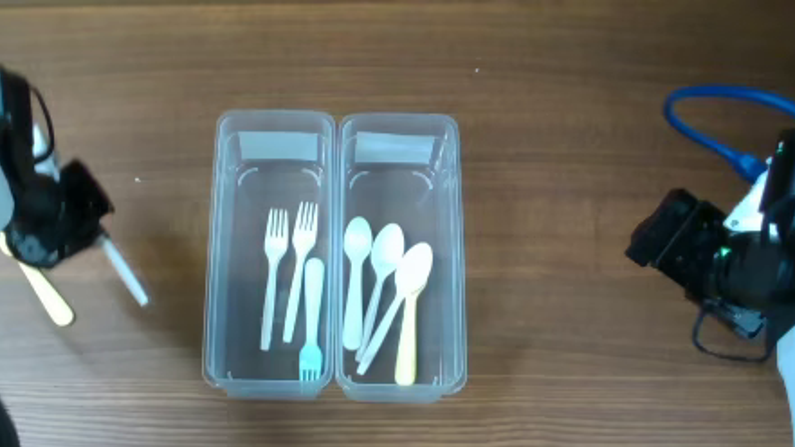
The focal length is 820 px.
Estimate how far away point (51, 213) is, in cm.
73.4
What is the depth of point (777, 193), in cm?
56.2
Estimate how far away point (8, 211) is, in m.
0.608
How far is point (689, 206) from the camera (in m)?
0.671
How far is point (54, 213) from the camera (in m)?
0.739
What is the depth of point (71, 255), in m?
0.803
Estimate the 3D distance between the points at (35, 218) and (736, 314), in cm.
59.4
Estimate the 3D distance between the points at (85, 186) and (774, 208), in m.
0.577
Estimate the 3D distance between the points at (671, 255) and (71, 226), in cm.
52.6
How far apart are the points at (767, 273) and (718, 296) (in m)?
0.130
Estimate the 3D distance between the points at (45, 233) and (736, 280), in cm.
57.4
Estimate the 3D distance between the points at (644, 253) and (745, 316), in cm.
9.3
